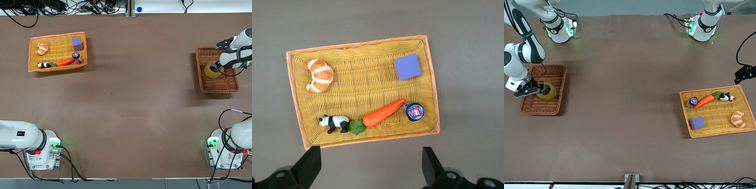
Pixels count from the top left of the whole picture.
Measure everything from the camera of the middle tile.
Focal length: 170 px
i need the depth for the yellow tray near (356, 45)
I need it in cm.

47.5 centimeters

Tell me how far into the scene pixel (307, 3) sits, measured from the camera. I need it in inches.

20.7 inches

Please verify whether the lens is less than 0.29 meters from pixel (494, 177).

No

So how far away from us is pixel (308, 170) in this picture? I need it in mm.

128 millimeters

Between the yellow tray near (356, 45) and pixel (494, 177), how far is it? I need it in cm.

62.3 centimeters

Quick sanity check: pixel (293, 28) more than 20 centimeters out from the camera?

Yes

